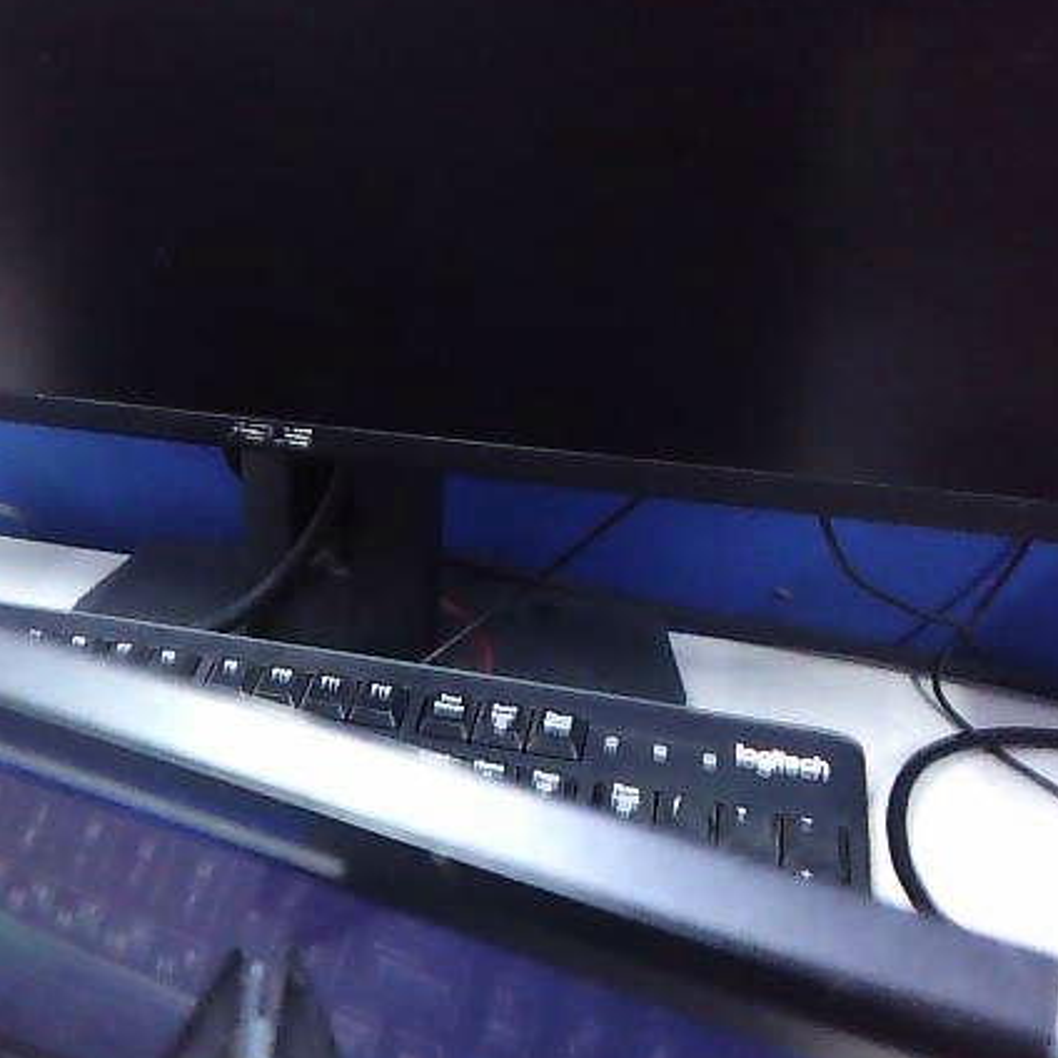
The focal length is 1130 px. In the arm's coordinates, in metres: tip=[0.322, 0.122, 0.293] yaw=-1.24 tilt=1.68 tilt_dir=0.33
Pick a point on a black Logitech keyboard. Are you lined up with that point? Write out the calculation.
Black Logitech keyboard: pixel (557, 739)
Going straight down, the gripper lands: below the picture
Gap right in the picture ≈ 0.064 m
Gap up in the picture ≈ 0.251 m
Picture right, in the arm's axes = (cos(yaw), sin(yaw)) = (cos(-1.24), sin(-1.24)) = (0.325, -0.946)
Picture up, in the arm's axes = (-sin(yaw), cos(yaw)) = (0.946, 0.325)
Move = gap right × picture right + gap up × picture up = 0.064 × (0.325, -0.946) + 0.251 × (0.946, 0.325) = (0.258, 0.021) m
New position = tip + move = (0.322, 0.122) + (0.258, 0.021) = (0.580, 0.143) m
Distance to move = √(0.258² + 0.021²) = 0.259 m
Lined up (within 0.02 m)? 0.259 ≥ 0.02, so no
